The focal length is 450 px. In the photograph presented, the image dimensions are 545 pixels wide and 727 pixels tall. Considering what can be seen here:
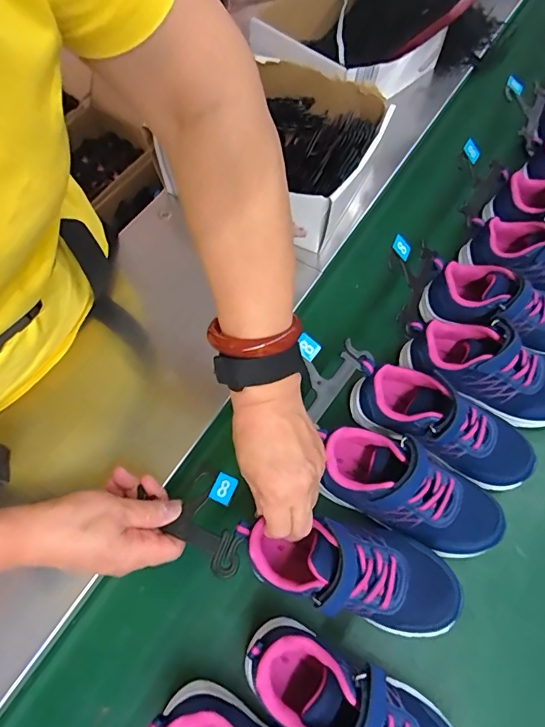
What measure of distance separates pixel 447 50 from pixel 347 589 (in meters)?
0.75

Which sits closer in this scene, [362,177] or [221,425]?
[221,425]

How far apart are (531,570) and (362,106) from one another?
526mm

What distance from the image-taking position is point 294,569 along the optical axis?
0.39m

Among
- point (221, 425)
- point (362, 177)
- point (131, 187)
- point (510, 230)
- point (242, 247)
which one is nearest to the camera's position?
point (242, 247)

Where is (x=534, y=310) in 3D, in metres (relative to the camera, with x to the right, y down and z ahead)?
(0.265, -0.054, 0.461)

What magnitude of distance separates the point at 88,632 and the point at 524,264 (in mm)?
560

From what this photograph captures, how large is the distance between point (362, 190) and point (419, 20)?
0.29 metres

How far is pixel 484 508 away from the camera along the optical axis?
0.39 m

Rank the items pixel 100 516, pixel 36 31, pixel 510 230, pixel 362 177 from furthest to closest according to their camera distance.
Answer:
1. pixel 362 177
2. pixel 510 230
3. pixel 100 516
4. pixel 36 31

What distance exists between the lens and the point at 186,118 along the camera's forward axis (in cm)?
25.1

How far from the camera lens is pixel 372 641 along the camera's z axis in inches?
14.92

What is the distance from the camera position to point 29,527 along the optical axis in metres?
0.31

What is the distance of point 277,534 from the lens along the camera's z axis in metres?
0.34

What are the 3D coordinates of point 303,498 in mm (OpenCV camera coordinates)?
(22, 98, 331)

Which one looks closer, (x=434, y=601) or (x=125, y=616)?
(x=434, y=601)

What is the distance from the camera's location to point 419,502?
1.249 feet

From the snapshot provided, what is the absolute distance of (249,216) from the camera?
27.9cm

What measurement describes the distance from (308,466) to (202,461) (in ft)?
0.33

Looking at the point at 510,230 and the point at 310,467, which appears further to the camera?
the point at 510,230

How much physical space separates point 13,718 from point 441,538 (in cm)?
37.8

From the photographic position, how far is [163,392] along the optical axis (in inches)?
23.05

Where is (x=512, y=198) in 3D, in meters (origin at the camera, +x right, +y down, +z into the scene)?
(0.282, -0.195, 0.532)
